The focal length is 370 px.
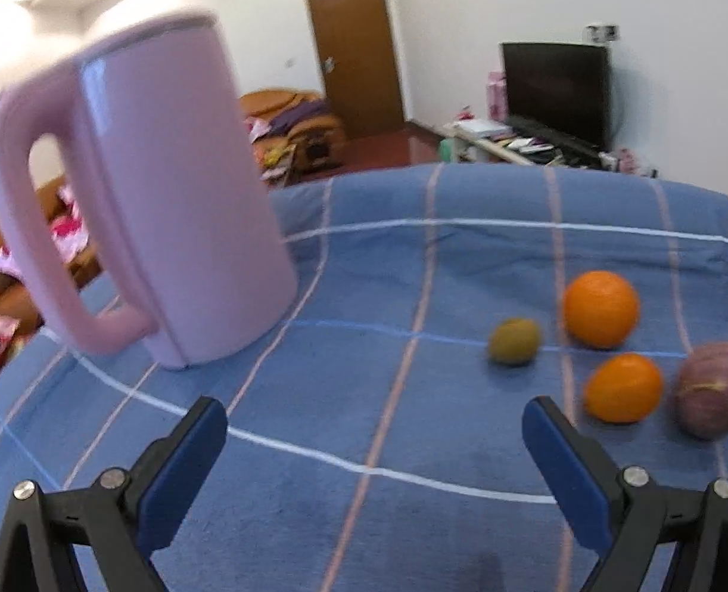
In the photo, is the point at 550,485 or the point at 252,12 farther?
the point at 252,12

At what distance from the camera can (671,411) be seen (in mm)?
133

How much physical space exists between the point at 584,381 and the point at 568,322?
3.6 centimetres

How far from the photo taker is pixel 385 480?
0.469 ft

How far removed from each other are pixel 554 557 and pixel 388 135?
4.338 meters

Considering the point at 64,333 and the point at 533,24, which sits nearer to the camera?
the point at 64,333

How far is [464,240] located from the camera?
24.2 cm

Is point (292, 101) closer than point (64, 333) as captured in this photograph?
No

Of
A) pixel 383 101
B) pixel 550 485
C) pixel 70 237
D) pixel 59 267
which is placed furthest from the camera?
pixel 383 101

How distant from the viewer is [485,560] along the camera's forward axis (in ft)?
0.351

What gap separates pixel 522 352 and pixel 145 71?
0.245 m

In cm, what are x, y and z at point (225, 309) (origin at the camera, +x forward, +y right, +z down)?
(21.9, -8.8, 0.8)

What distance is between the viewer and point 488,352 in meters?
0.195

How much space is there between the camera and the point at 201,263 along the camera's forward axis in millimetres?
200

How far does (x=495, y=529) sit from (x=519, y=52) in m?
1.961

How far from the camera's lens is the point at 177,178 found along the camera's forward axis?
6.78 inches

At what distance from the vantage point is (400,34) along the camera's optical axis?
3.343 metres

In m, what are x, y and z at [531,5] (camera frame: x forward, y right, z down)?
(1.331, 0.881, -1.556)

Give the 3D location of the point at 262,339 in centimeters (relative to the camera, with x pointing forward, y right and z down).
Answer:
(23.8, -6.8, 2.9)

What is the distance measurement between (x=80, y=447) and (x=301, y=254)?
23.2cm

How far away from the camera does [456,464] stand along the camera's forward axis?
144mm

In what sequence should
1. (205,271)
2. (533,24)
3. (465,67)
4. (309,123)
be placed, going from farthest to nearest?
(309,123) → (465,67) → (533,24) → (205,271)

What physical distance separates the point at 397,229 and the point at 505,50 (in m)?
1.886
